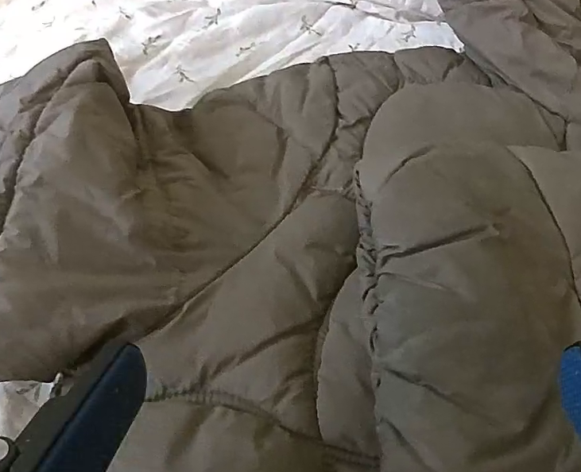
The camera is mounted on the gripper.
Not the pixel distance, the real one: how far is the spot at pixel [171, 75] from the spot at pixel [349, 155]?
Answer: Roughly 6.5 in
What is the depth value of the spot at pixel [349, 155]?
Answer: Roughly 8.5 in
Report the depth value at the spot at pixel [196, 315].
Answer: Roughly 6.4 in
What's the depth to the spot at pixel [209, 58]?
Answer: Roughly 13.0 in
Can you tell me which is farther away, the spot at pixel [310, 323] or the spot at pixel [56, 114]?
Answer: The spot at pixel [56, 114]
